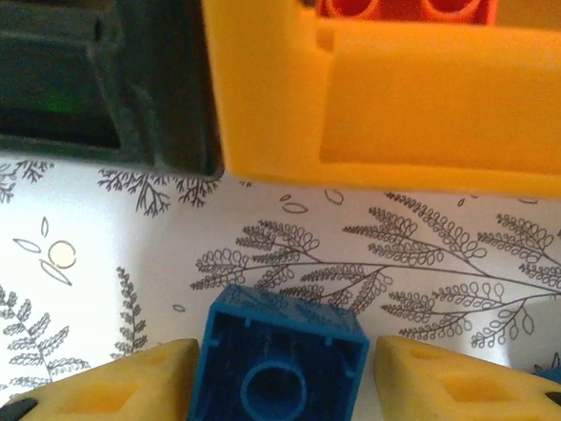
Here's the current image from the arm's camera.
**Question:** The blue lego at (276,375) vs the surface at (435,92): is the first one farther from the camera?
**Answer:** Yes

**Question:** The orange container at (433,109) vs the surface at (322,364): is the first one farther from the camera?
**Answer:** No

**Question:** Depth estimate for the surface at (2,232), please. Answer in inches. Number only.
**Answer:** 3.8

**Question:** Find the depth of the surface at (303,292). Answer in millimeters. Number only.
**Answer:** 95

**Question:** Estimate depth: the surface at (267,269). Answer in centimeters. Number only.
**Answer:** 9.5

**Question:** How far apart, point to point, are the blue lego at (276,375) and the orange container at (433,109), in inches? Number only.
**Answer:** 2.4

